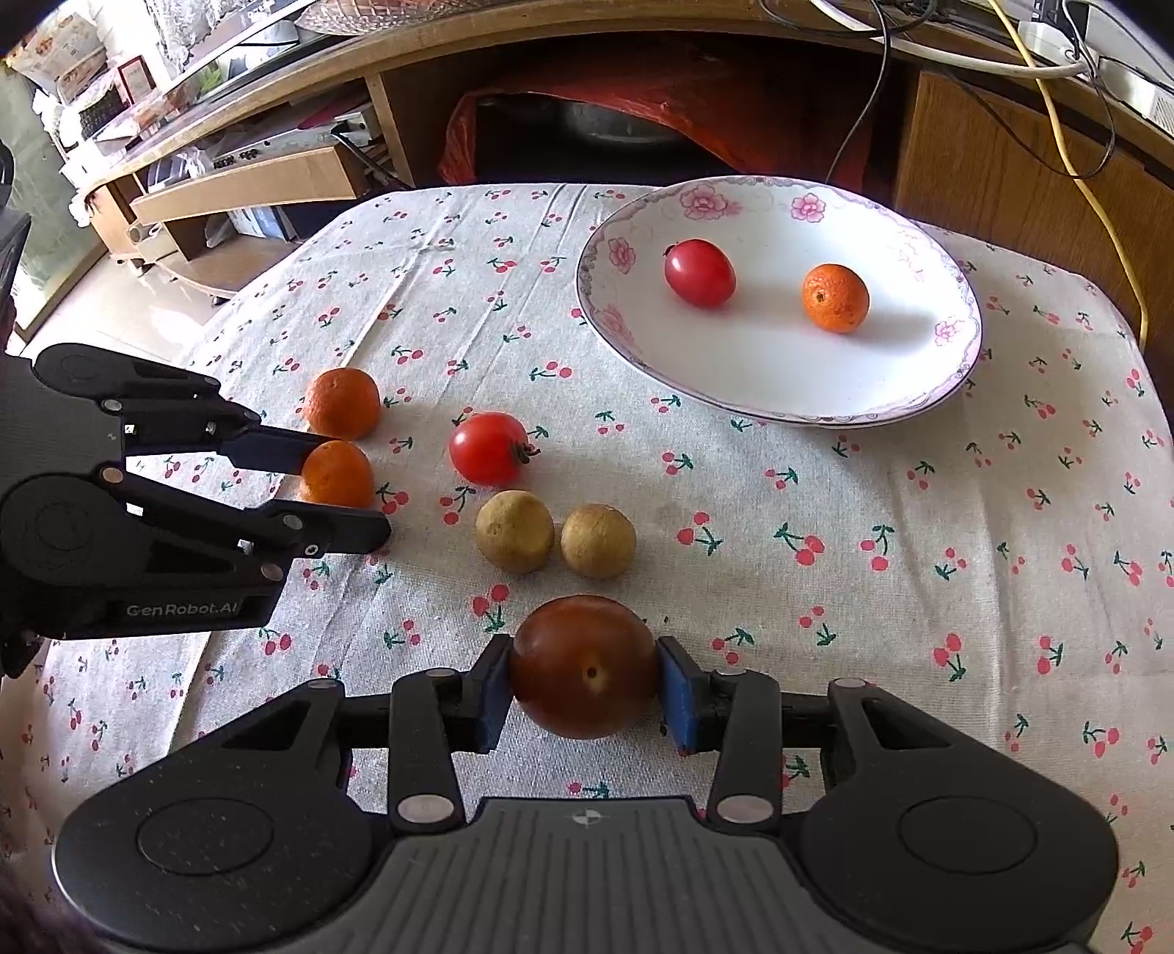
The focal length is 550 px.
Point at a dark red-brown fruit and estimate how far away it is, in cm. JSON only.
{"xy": [584, 665], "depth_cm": 12.1}
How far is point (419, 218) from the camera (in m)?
0.33
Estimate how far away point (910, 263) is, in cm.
21.6
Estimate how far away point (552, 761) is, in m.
0.16
